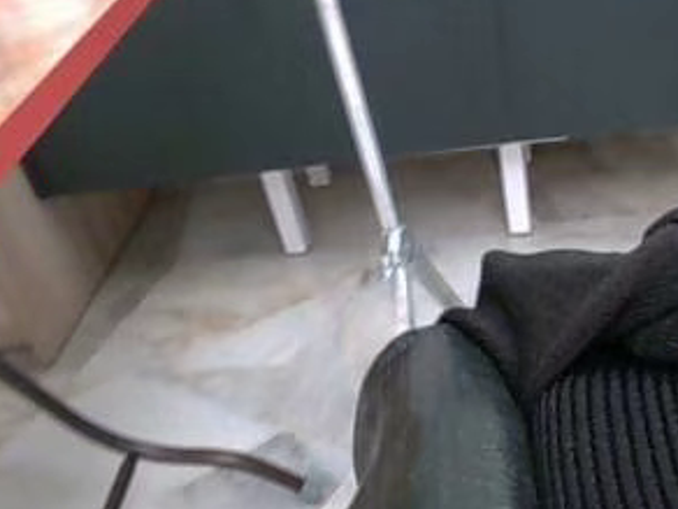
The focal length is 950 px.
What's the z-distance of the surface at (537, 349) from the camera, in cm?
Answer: 7.9 centimeters
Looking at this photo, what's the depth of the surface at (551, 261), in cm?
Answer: 8.8 centimeters
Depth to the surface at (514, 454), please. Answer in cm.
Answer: 7.1 centimeters
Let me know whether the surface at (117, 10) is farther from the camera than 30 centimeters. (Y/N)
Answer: Y
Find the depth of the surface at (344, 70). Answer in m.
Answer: 0.936 meters
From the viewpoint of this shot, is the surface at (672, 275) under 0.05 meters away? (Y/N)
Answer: N
